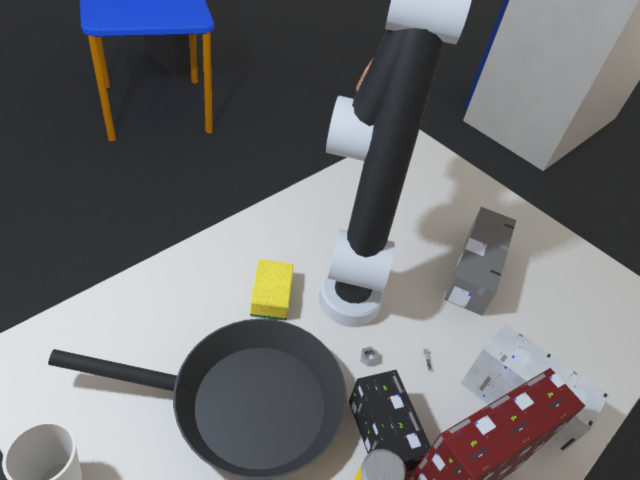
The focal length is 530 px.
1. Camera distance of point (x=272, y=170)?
Around 2.101 meters
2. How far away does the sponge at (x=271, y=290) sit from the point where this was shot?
Around 0.871 meters
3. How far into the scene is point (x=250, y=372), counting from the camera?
Around 0.806 meters
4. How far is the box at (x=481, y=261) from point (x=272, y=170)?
Around 1.293 meters
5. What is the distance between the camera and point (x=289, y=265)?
Around 0.912 meters
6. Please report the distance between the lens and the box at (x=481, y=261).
Around 0.936 meters
